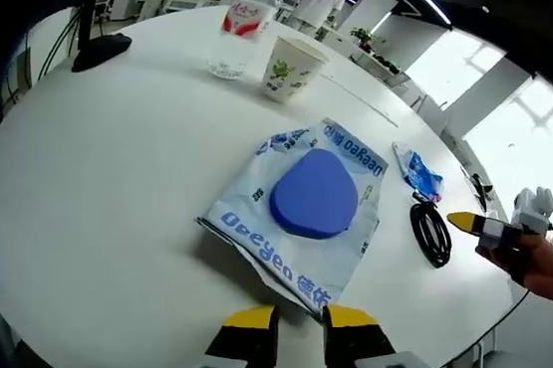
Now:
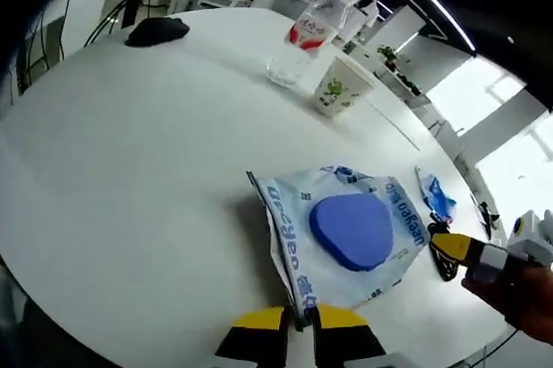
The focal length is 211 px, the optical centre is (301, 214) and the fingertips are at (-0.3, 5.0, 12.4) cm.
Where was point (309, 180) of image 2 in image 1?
[252, 175]
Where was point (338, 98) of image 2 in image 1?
[286, 80]
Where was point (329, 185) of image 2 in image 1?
[273, 164]
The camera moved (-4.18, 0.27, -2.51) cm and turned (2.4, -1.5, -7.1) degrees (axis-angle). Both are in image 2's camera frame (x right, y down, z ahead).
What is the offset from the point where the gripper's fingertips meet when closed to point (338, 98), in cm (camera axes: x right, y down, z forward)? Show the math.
Match in image 1: (286, 80)
Lens distortion: too large to triangulate
Depth by eye ≈ 25.1 cm
Right of the camera ≈ 4.9 cm
Down from the camera ≈ -15.6 cm
Offset = (right, down, depth) - fingertips = (4.9, -15.6, 25.1) - (-0.3, 5.0, 12.4) = (5.2, -20.6, 12.7) cm
Between the fingers? no
